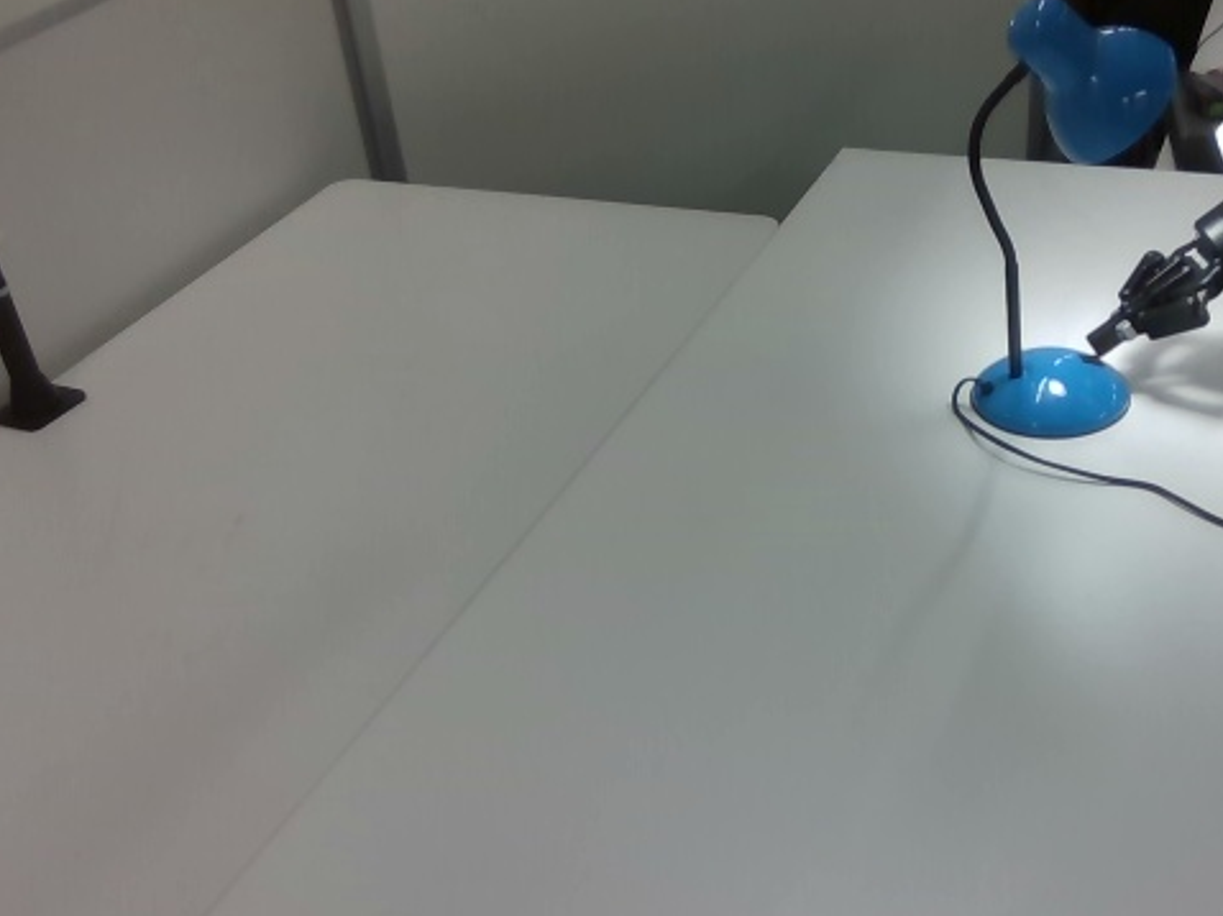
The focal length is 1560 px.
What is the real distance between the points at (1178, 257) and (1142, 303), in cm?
5.1
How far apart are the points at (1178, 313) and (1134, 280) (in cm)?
8.8
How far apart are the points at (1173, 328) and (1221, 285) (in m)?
0.05
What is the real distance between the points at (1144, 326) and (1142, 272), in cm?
7.1
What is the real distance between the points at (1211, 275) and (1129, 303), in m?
0.08
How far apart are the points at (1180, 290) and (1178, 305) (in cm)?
2.4
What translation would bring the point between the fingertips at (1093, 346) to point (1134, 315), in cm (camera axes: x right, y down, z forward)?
3.0, -2.3, -2.9
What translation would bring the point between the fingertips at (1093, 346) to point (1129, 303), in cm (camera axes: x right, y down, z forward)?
2.9, -3.6, -1.5
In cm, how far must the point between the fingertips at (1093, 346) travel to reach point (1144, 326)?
5.4
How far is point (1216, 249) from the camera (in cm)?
132.9
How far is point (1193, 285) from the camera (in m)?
1.34
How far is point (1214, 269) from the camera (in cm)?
133.6
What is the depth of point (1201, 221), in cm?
134.8
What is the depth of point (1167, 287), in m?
1.36
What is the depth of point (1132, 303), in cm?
138.4
